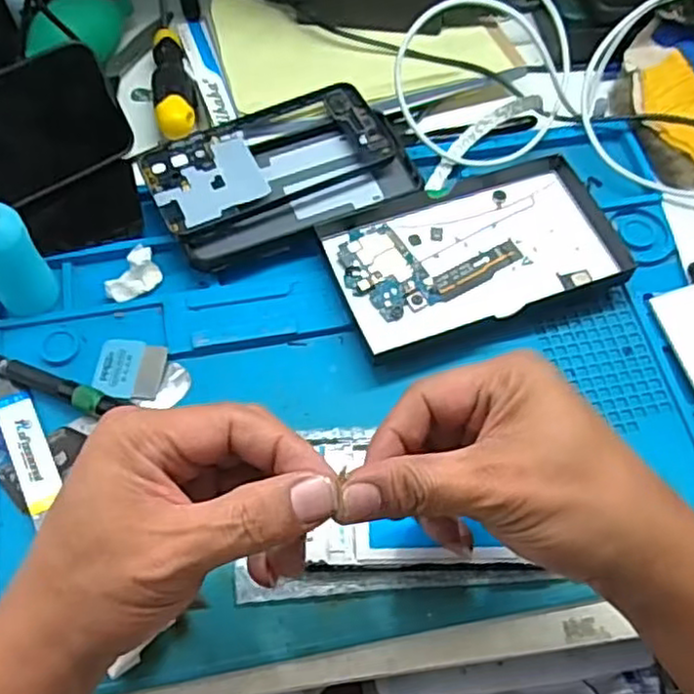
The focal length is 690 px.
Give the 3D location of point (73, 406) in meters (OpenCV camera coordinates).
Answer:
(-0.158, 0.035, 0.398)

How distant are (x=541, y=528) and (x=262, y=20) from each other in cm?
46.5

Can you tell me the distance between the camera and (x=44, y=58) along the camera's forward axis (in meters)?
0.459

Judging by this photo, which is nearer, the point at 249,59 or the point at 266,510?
the point at 266,510

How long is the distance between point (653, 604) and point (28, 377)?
0.352 m

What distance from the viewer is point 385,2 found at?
54.4cm

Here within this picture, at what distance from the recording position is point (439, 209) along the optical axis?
474mm

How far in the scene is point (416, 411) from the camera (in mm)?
294

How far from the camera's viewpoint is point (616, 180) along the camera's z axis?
0.506 m

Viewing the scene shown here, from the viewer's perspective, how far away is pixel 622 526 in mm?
259

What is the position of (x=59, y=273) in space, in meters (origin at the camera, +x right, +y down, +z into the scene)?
(-0.186, -0.047, 0.451)

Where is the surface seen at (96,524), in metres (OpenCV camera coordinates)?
(-0.091, 0.065, 0.247)

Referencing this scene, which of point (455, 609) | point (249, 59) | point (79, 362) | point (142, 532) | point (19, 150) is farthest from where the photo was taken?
point (249, 59)

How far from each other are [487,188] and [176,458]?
1.020 ft

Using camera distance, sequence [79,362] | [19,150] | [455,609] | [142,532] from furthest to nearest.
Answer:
[19,150], [79,362], [455,609], [142,532]

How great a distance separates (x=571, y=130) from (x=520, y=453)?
1.068 ft

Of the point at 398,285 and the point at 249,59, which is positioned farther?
the point at 249,59

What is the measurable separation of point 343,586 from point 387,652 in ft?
0.134

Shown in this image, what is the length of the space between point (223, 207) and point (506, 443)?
263 mm

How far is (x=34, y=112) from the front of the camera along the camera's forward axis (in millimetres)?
469

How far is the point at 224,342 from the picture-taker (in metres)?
0.426

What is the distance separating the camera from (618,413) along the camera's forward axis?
419 mm

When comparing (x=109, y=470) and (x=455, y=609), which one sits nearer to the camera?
(x=109, y=470)
